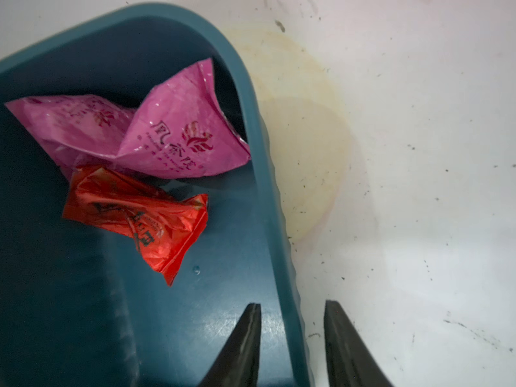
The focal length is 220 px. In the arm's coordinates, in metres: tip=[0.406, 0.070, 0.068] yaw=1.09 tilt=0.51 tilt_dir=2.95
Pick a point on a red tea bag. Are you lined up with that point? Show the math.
Red tea bag: at (115, 203)
Where the gripper would land: (291, 315)
Gap right in the image ≈ -0.113 m
Gap up in the image ≈ 0.044 m
Image right, in the arm's axes = (cos(yaw), sin(yaw)) = (cos(1.09), sin(1.09)) = (0.462, 0.887)
Image up, in the arm's axes = (-sin(yaw), cos(yaw)) = (-0.887, 0.462)
Move = gap right × image right + gap up × image up = -0.113 × (0.462, 0.887) + 0.044 × (-0.887, 0.462) = (-0.091, -0.080) m
Target = tip + move = (0.406, 0.070) + (-0.091, -0.080) = (0.315, -0.010) m
Length of the move = √((-0.091)² + (-0.080)²) = 0.121 m
Lined up (within 0.02 m)? 0.121 ≥ 0.02, so no
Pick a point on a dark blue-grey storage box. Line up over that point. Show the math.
Dark blue-grey storage box: at (86, 321)
Where the gripper would land: (291, 315)
Gap right in the image ≈ -0.152 m
Gap up in the image ≈ -0.035 m
Image right, in the arm's axes = (cos(yaw), sin(yaw)) = (cos(1.09), sin(1.09)) = (0.462, 0.887)
Image up, in the arm's axes = (-sin(yaw), cos(yaw)) = (-0.887, 0.462)
Move = gap right × image right + gap up × image up = -0.152 × (0.462, 0.887) + (-0.035) × (-0.887, 0.462) = (-0.039, -0.151) m
Target = tip + move = (0.406, 0.070) + (-0.039, -0.151) = (0.367, -0.081) m
Length of the move = √((-0.039)² + (-0.151)²) = 0.156 m
Lined up before the move (within 0.02 m)? 0.156 ≥ 0.02, so no
